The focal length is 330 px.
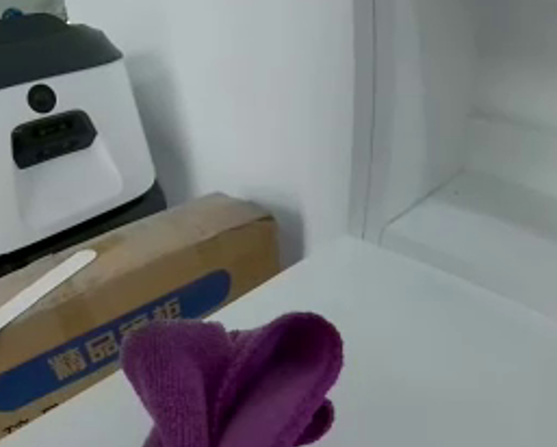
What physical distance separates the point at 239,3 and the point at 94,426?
2.173ft

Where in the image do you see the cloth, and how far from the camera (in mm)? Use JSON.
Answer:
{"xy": [224, 400], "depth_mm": 85}

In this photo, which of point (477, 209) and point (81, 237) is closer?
point (477, 209)

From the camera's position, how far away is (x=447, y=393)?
13.4cm

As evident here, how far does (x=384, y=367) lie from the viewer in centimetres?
14.9

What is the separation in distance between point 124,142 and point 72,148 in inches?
4.83

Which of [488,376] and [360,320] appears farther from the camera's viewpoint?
[360,320]

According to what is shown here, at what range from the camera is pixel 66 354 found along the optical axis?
13.27 inches

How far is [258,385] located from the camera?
0.090 metres

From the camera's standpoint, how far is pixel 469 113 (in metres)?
0.364

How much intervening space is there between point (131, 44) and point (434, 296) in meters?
0.987

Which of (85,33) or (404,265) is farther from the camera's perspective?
(85,33)

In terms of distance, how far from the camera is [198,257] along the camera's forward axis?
0.461 meters

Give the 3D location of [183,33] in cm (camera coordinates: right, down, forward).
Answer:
(-19.5, -43.2, 68.8)

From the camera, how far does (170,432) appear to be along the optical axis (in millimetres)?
75

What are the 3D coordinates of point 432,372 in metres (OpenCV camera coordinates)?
(0.078, 0.069, 0.146)

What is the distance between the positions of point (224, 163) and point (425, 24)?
0.577 m

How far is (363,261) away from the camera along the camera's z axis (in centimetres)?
23.5
